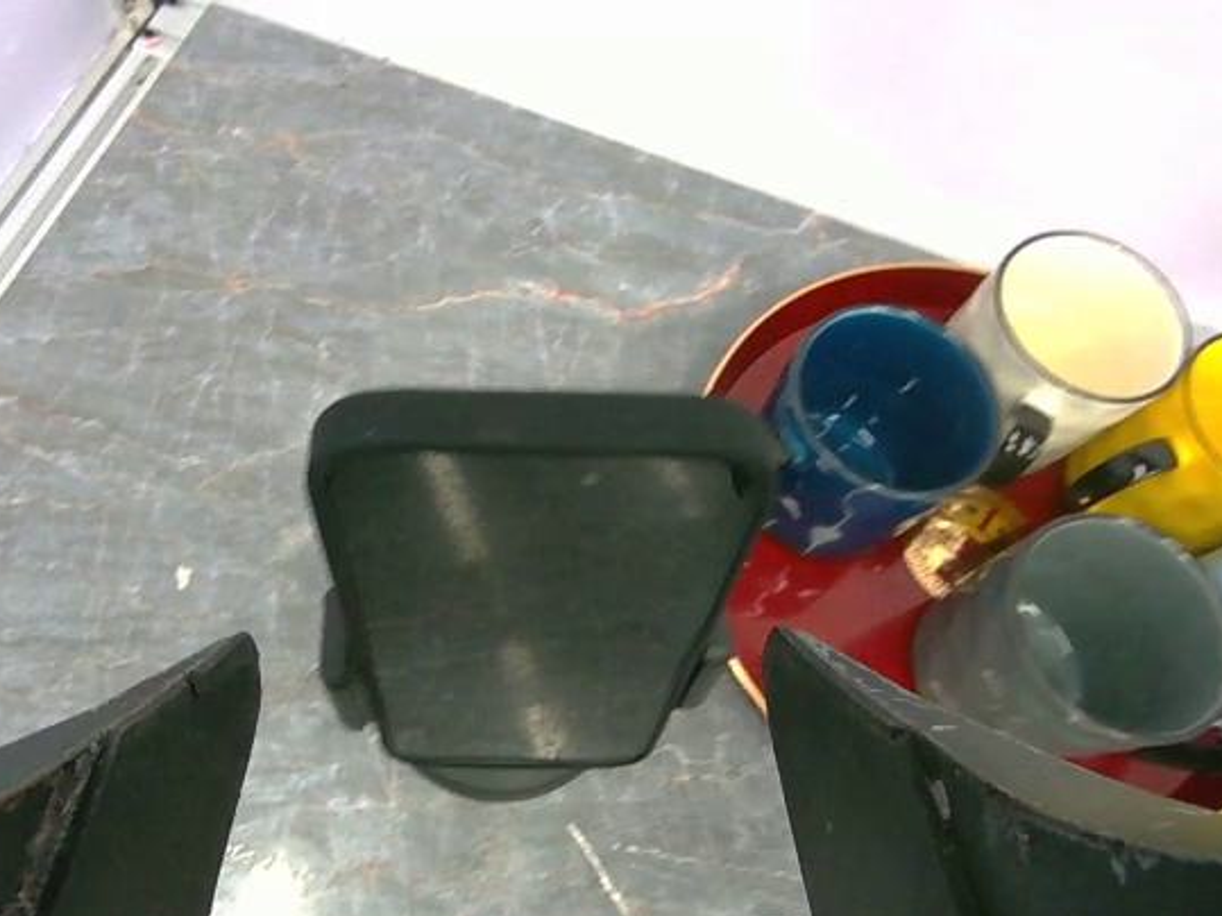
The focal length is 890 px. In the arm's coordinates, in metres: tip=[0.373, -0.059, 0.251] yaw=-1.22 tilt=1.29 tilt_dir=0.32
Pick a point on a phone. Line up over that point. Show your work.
Phone: at (527, 601)
Spot straight below the gripper: (474, 764)
Offset right in the picture ≈ 0.004 m
Offset up in the picture ≈ 0.018 m
Picture right, in the arm's axes = (cos(yaw), sin(yaw)) = (cos(-1.22), sin(-1.22)) = (0.344, -0.939)
Picture up, in the arm's axes = (-sin(yaw), cos(yaw)) = (0.939, 0.344)
Move = offset right × picture right + offset up × picture up = 0.004 × (0.344, -0.939) + 0.018 × (0.939, 0.344) = (0.018, 0.002) m
Target = tip + move = (0.373, -0.059) + (0.018, 0.002) = (0.391, -0.057) m
Distance to move = √(0.018² + 0.002²) = 0.018 m
Already lined up (within 0.02 m)? 0.018 < 0.02, so yes
